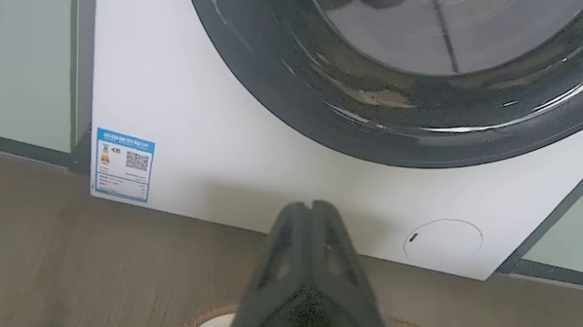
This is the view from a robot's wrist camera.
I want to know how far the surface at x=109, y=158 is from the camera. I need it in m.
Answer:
roughly 0.616 m
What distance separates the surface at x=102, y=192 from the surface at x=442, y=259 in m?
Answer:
roughly 0.497 m
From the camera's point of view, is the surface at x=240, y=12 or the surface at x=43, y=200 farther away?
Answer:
the surface at x=43, y=200
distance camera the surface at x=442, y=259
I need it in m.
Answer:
roughly 0.720 m
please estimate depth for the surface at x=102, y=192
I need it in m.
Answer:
roughly 0.659 m
